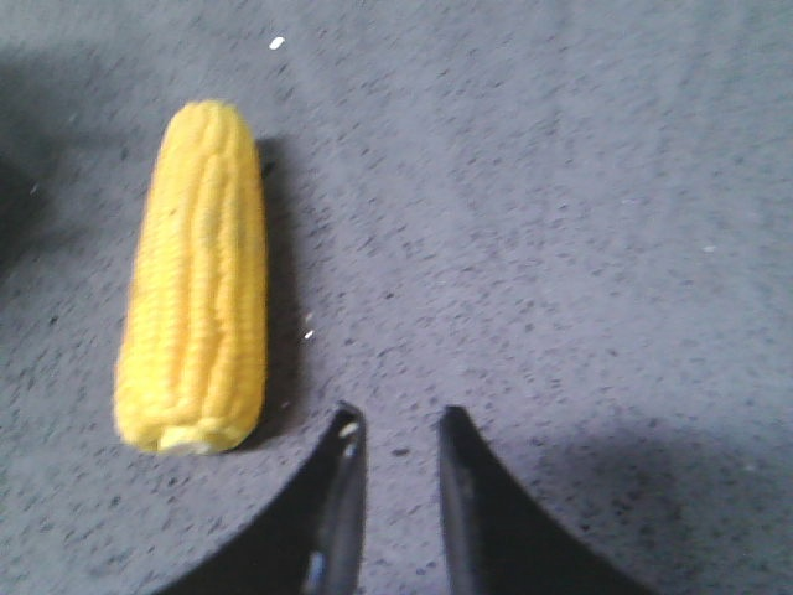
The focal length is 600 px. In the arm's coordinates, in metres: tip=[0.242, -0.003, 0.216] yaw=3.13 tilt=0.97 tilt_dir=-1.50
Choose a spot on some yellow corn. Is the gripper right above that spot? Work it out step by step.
Yellow corn: pixel (191, 365)
Going straight down, the gripper lands at: (446, 554)
Error right in the picture ≈ -0.074 m
Error up in the picture ≈ 0.051 m
Picture right, in the arm's axes = (cos(yaw), sin(yaw)) = (cos(3.13), sin(3.13)) = (-1.000, 0.012)
Picture up, in the arm's axes = (-sin(yaw), cos(yaw)) = (-0.012, -1.000)
Move = error right * picture right + error up * picture up = -0.074 * (-1.000, 0.012) + 0.051 * (-0.012, -1.000) = (0.073, -0.052) m
Target = tip + move = (0.242, -0.003) + (0.073, -0.052) = (0.315, -0.055) m
Distance to move = sqrt(0.073^2 + (-0.052)^2) = 0.090 m
Lined up (within 0.02 m)? 0.090 >= 0.02, so no
